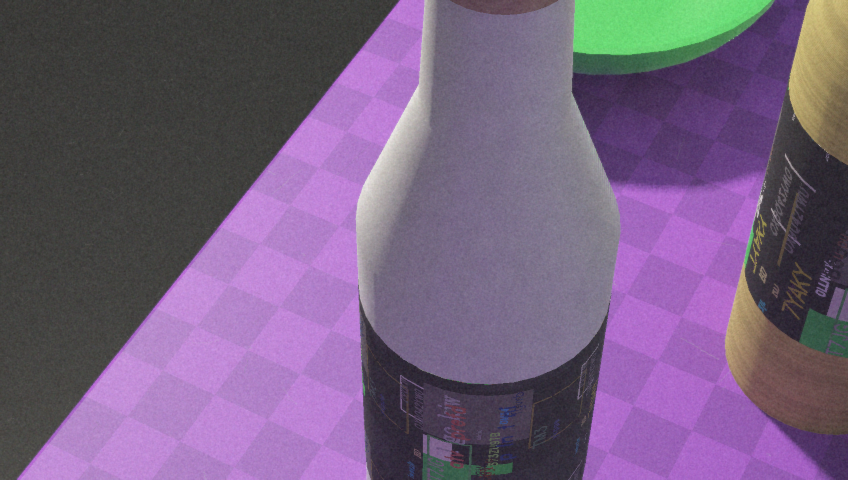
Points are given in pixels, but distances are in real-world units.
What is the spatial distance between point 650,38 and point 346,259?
0.148 metres

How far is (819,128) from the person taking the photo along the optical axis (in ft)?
1.367

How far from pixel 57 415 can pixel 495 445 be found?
1.295 meters

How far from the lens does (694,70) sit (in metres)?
0.599

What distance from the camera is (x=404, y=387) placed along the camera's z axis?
15.18 inches

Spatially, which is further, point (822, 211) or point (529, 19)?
point (822, 211)

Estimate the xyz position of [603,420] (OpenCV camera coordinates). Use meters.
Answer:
(0.055, 0.055, 0.503)

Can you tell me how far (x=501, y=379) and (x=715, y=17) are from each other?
0.272m

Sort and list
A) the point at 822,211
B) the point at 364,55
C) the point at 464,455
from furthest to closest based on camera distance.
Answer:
the point at 364,55 > the point at 822,211 > the point at 464,455

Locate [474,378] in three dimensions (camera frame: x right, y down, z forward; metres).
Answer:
(0.011, 0.031, 0.371)

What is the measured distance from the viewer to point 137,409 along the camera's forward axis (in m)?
0.505

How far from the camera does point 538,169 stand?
33.8cm

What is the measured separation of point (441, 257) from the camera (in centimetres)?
34.9

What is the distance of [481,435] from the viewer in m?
0.389

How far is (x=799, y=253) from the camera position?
44.9 cm

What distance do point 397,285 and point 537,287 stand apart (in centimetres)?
3.1

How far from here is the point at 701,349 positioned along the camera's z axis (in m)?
0.520

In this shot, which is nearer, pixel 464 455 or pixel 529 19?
pixel 529 19

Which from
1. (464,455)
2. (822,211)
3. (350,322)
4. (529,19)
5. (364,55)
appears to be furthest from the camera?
(364,55)

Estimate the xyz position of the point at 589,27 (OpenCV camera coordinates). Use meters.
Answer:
(0.061, -0.078, 0.607)

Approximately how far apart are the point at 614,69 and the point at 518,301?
22.5 centimetres

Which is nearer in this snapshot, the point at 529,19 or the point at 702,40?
the point at 529,19

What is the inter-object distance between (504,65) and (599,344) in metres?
0.098
